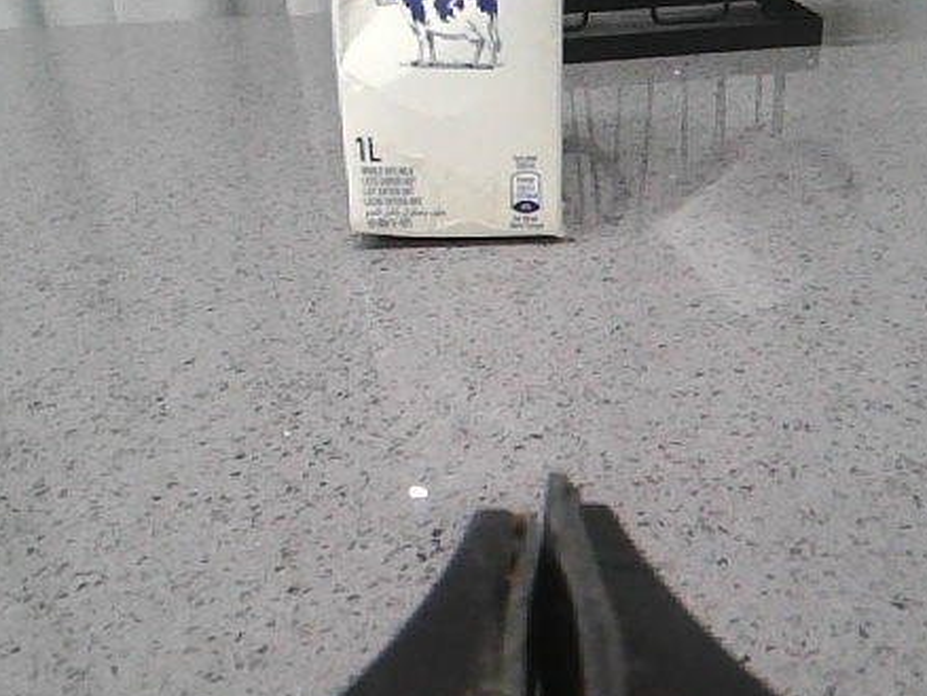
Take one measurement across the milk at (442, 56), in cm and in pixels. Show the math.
Physical span ≈ 7.1 cm
Edges: (335, 56), (559, 56)
Span in pixels = 559 − 335 = 224 px
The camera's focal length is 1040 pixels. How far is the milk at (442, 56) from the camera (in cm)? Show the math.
Depth = focal length × physical span ÷ span in pixels = 1040 × 7.1 ÷ 224 = 33.0 cm
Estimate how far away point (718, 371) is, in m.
0.280
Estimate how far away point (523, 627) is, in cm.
9.0
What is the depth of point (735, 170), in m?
0.417
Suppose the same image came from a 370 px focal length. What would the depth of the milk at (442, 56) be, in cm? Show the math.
Depth = focal length × physical span ÷ span in pixels = 370 × 7.1 ÷ 224 = 11.7 cm
